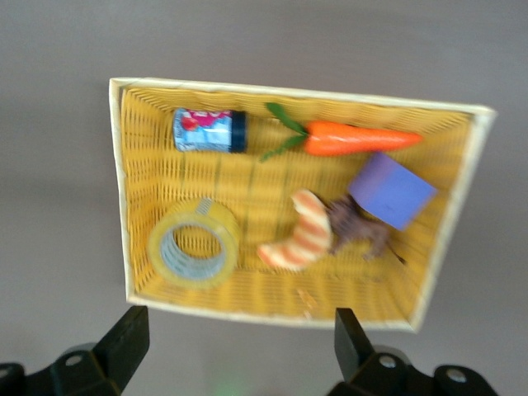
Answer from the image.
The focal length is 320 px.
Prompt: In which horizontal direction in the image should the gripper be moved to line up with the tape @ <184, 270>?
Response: Left

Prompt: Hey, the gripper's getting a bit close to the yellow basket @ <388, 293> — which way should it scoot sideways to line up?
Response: Right

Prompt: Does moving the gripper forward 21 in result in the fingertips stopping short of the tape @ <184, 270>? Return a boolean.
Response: False

